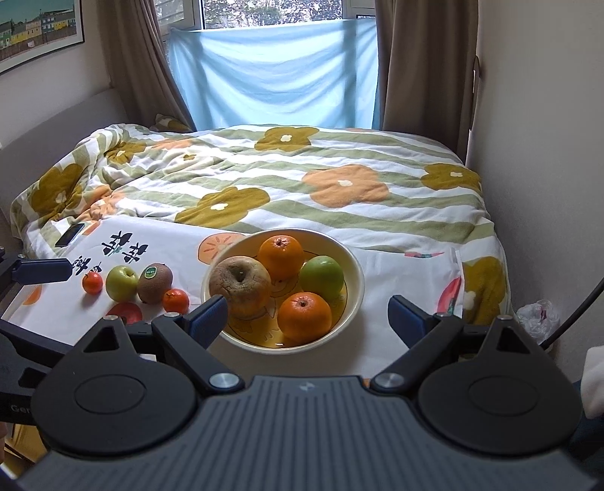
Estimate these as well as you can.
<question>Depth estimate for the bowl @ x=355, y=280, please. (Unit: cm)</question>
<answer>Somewhere near 33.8 cm.</answer>
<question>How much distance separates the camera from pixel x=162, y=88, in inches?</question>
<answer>57.6 in.</answer>
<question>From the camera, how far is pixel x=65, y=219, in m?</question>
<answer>0.831 m or so.</answer>
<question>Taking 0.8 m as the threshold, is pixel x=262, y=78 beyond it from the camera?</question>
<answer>yes</answer>
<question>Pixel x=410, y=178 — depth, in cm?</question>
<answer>Its depth is about 92.9 cm.</answer>
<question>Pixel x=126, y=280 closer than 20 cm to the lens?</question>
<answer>no</answer>
